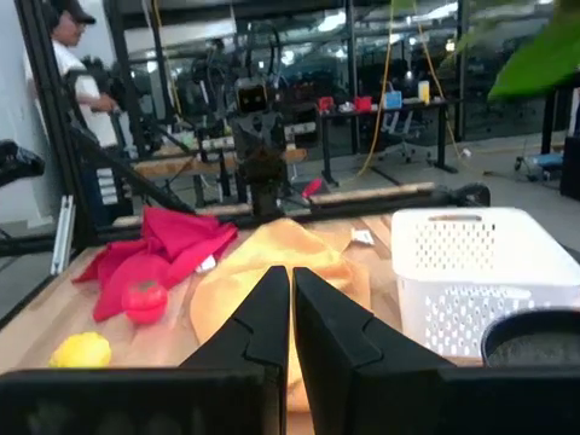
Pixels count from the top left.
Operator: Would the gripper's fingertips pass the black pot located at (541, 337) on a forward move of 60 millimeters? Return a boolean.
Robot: false
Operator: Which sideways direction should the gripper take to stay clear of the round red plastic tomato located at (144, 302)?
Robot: right
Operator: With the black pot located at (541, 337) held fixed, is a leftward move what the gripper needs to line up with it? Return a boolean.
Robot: false
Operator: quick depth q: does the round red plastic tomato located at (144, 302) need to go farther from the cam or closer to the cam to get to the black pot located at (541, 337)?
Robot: closer
